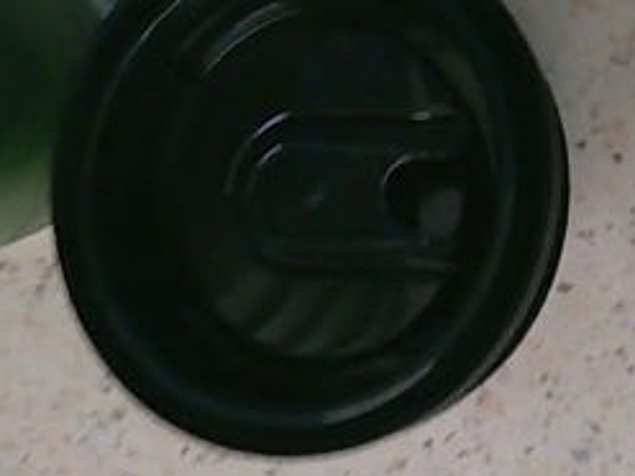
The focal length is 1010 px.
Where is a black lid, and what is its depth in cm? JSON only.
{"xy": [313, 152], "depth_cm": 18.0}
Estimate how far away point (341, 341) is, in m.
0.184
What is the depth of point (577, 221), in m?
0.226
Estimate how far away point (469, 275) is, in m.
0.173
